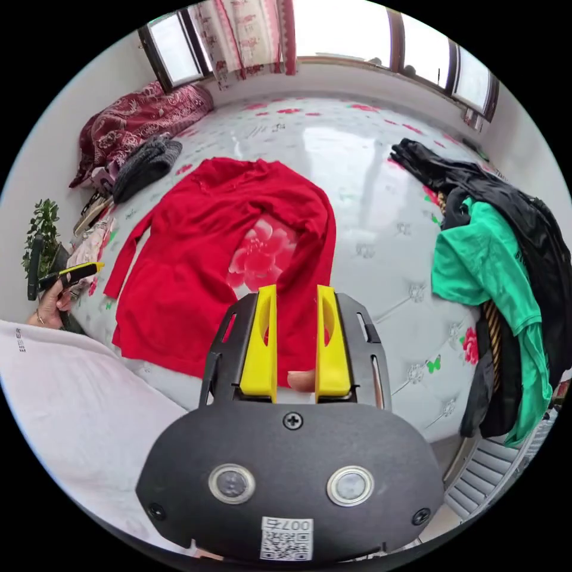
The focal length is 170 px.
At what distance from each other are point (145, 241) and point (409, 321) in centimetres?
61.0

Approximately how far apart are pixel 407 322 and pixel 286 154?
0.51 metres

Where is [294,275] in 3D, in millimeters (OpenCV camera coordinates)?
(10, -26, 249)

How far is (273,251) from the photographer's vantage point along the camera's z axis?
27.3 centimetres

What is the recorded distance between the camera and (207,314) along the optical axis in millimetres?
240

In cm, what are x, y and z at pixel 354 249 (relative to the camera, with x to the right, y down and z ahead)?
(11.2, -7.2, 26.2)

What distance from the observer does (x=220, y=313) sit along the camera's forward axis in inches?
9.58

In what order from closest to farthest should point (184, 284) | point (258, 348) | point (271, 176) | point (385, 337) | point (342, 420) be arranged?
point (342, 420) → point (258, 348) → point (385, 337) → point (184, 284) → point (271, 176)

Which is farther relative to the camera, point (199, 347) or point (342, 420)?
point (199, 347)

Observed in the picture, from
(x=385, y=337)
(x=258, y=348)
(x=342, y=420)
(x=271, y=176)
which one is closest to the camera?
(x=342, y=420)

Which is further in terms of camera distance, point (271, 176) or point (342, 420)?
point (271, 176)

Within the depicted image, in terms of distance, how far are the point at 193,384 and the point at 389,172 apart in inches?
25.51

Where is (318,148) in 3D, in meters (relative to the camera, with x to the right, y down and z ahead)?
(0.094, -0.440, 0.391)

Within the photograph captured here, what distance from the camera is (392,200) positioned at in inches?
11.71

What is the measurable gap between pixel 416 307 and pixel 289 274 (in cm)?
21.2

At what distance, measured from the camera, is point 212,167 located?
0.37 meters

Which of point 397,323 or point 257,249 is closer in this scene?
point 397,323

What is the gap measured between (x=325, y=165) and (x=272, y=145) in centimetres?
22.2

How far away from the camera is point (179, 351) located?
0.23 meters

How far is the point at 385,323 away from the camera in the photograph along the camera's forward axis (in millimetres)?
220

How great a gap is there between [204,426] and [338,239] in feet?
0.95

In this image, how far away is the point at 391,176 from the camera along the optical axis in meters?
0.33

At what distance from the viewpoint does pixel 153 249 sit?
30.6cm
